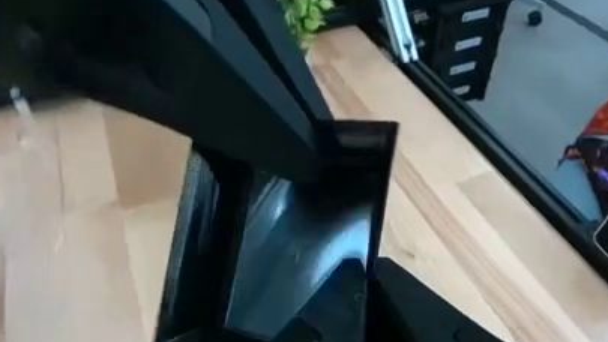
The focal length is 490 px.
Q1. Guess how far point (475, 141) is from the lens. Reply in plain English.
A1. 47.3 cm or so.

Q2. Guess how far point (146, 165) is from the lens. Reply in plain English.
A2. 46.8 cm or so.

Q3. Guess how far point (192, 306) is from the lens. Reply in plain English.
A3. 12.3 cm or so.

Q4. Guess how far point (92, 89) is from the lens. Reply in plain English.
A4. 12.4 cm or so.

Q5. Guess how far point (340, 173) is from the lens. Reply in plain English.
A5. 12.3 cm or so.

